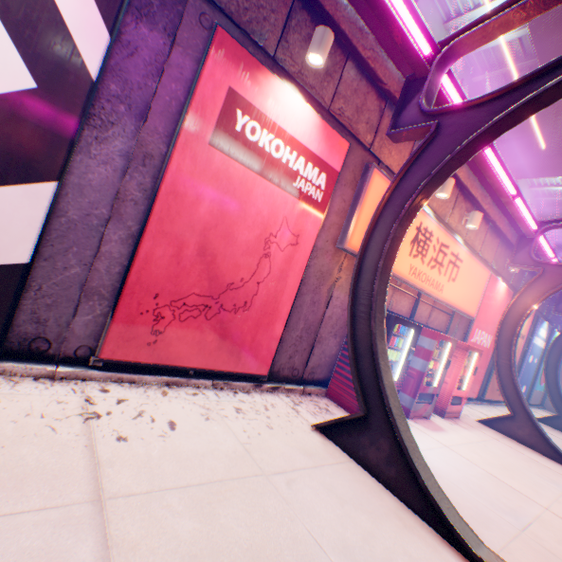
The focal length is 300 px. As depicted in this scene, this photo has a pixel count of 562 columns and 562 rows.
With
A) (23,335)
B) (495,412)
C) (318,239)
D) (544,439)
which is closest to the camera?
(23,335)

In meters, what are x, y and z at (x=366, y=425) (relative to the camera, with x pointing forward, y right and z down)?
(3.99, 1.13, 1.90)

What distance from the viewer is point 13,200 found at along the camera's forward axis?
9.70 ft

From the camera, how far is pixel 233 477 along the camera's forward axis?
9.41 ft

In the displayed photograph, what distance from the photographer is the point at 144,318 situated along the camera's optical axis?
3887mm

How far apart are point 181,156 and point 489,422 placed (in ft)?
34.2

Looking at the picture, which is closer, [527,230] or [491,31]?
[491,31]

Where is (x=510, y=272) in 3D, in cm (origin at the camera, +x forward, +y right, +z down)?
(1136, 864, -33)

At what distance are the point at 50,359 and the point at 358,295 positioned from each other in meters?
4.08

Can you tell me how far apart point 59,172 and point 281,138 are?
9.29 ft

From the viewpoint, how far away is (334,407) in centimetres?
572

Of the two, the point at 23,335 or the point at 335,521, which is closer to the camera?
the point at 335,521

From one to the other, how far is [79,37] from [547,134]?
19.4 metres

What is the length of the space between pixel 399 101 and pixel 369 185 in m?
1.37

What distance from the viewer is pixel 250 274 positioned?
467 centimetres

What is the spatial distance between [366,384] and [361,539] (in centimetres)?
180

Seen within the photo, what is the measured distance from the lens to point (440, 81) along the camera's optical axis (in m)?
4.84

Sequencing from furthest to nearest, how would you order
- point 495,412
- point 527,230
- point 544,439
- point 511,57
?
point 511,57 > point 495,412 > point 527,230 > point 544,439

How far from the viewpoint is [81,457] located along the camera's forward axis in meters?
2.47

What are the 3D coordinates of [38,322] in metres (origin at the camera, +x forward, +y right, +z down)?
(3.37, -2.68, 0.46)

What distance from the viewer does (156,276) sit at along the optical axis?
3870 millimetres

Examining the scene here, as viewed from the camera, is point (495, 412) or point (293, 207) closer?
point (293, 207)

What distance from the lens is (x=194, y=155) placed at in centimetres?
384
